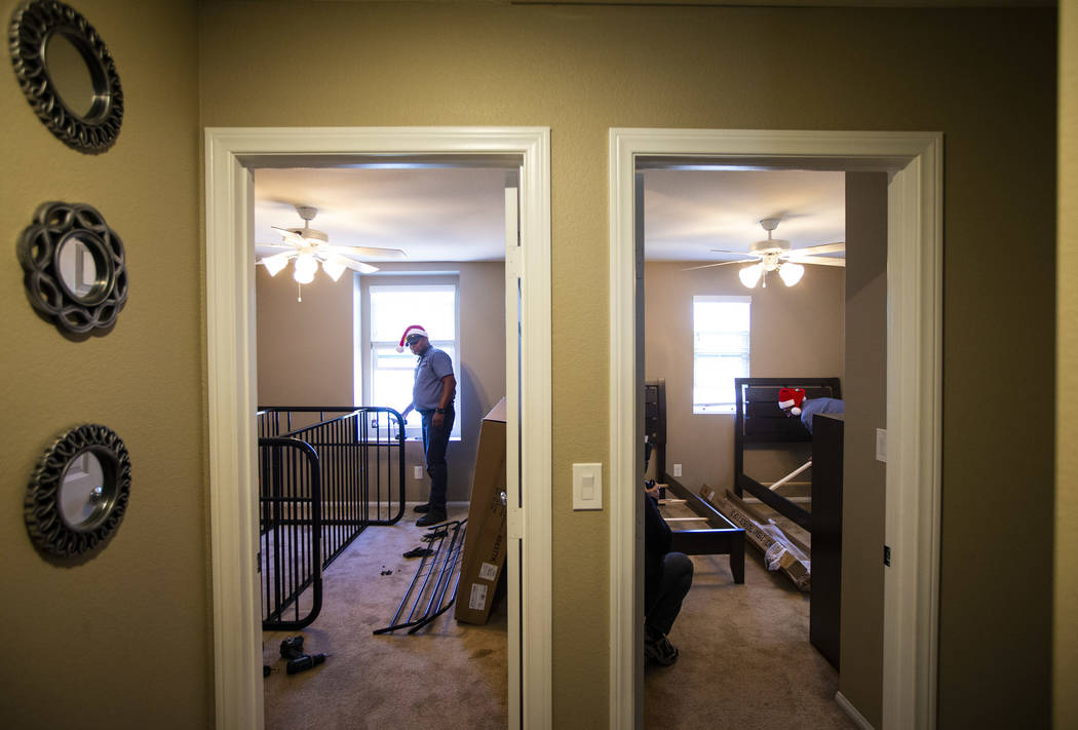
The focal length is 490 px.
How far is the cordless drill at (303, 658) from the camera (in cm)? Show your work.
Edge pixels: (280, 655), (327, 655)
Real span ≈ 24.0 cm
Span in pixels = 327 − 280 = 47 px
Depth = focal length × real span ÷ span in pixels = 490 × 24.0 ÷ 47 = 250.2 cm
